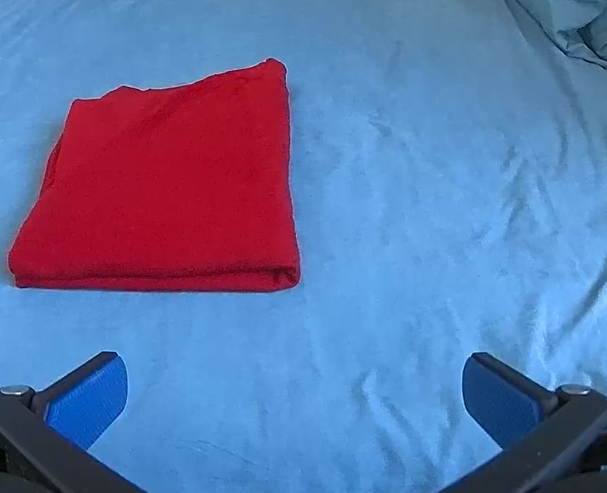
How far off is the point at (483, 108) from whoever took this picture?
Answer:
57.6 cm
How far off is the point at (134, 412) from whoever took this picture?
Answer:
32.6 cm
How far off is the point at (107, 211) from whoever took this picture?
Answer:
40.7 cm
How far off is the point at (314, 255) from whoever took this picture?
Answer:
42.3 cm
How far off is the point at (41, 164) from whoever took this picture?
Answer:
49.2 cm
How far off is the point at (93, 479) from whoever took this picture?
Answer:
6.4 cm
